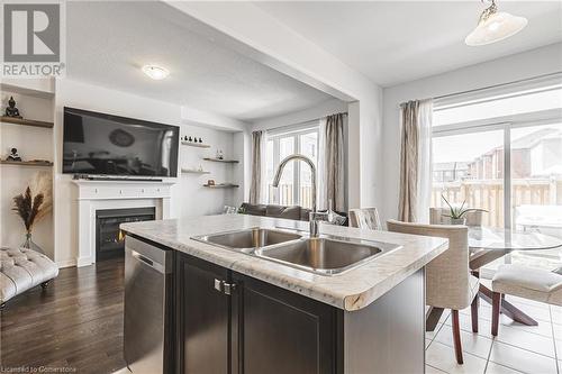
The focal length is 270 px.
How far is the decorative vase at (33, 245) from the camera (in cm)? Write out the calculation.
Opposite edges: (22, 245), (45, 253)
True size ≈ 32.0 cm
Apparent size = sqrt((45 - 22)^2 + (253 - 245)^2) = 24 px
Distance = focal length * true size / apparent size = 270 * 32.0 / 24 = 360.0 cm
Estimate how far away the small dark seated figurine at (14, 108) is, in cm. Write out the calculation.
Opposite edges: (11, 96), (20, 118)
True size ≈ 31.2 cm
Apparent size = sqrt((20 - 11)^2 + (118 - 96)^2) = 24 px
Distance = focal length * true size / apparent size = 270 * 31.2 / 24 = 351.0 cm
